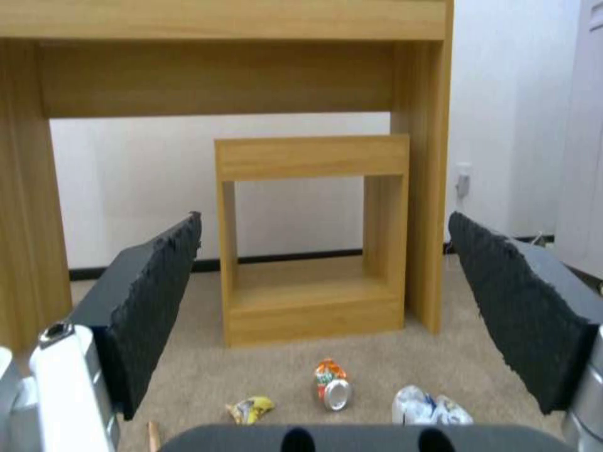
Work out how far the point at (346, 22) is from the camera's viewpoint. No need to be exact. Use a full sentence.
From where the picture was taken, the point at (346, 22) is about 81 cm away.
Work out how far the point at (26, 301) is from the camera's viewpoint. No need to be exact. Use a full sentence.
From where the picture was taken, the point at (26, 301) is about 95 cm away.
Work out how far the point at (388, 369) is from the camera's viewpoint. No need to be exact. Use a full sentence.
From where the picture was taken, the point at (388, 369) is about 80 cm away.
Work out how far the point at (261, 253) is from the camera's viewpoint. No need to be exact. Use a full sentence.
From where the picture was taken, the point at (261, 253) is about 148 cm away.
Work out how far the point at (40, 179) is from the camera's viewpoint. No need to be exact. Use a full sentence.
From where the picture was taken, the point at (40, 179) is about 102 cm away.
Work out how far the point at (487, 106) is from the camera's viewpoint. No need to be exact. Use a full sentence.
From where the picture was taken, the point at (487, 106) is about 155 cm away.
